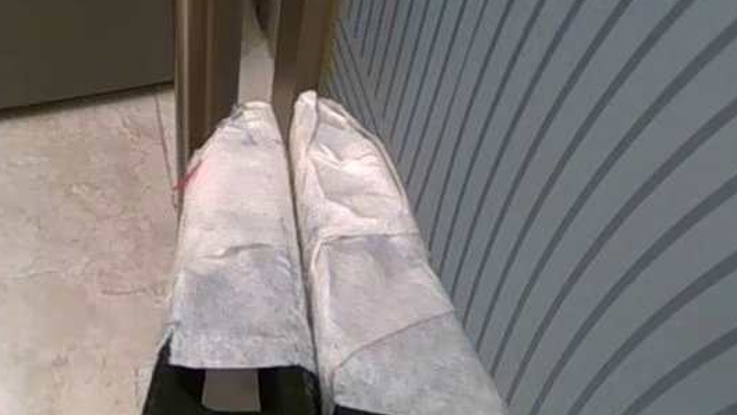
sensor-to-surface at (124, 390) distance	74.4 centimeters
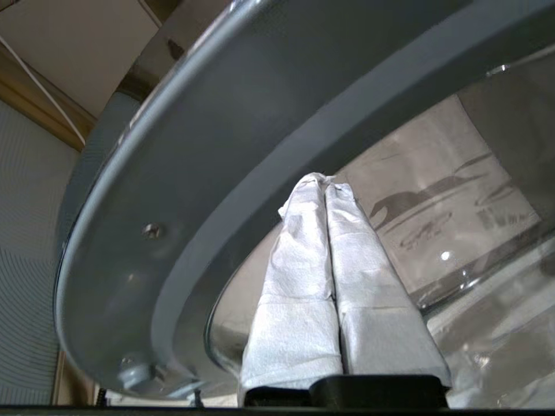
sensor-to-surface at (106, 83) distance	140.2 centimeters
